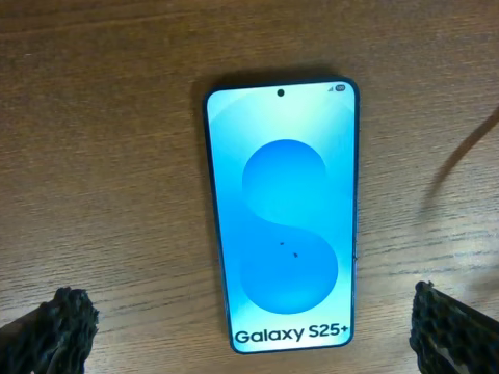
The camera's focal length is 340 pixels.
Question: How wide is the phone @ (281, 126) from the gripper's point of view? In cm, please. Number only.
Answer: 7.4

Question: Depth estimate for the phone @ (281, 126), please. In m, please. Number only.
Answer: 0.165

